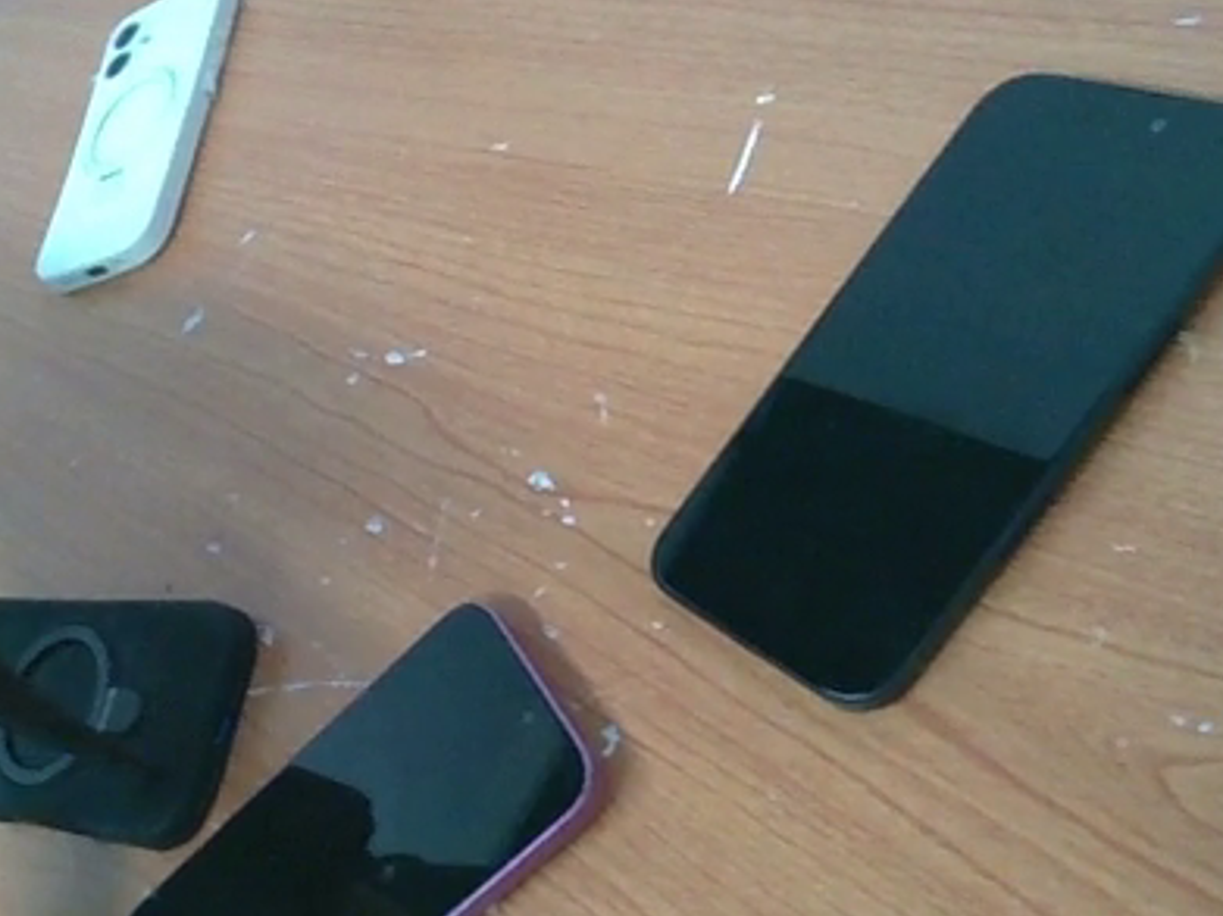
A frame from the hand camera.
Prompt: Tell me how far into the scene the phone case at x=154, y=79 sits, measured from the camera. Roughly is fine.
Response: 532 millimetres

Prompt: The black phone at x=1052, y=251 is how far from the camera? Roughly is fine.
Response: 262 millimetres

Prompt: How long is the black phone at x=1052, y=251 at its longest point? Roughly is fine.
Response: 148 millimetres

